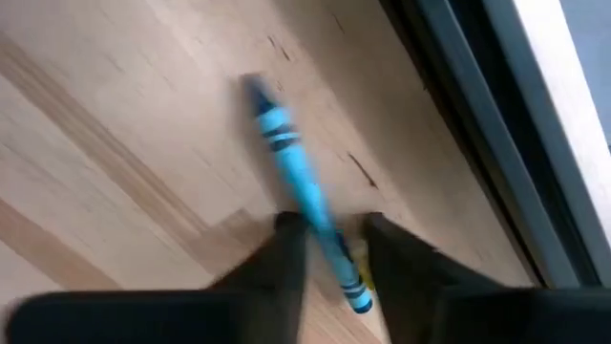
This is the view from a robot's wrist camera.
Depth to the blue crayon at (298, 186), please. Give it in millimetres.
94 millimetres
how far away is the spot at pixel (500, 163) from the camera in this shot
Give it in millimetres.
95 millimetres
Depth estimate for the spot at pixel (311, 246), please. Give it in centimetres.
10.7 centimetres
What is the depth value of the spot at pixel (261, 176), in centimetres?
9.5 centimetres
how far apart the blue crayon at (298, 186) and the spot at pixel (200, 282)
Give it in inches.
2.0 inches
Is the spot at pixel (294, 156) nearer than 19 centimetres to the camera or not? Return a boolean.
True
